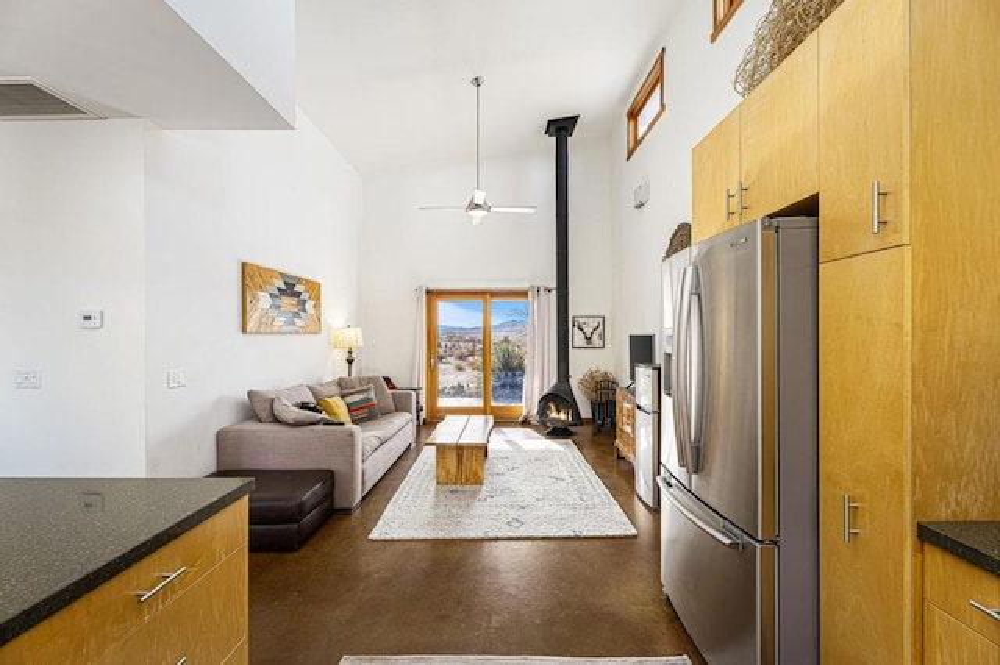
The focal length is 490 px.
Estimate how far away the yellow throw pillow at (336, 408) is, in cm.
464.5
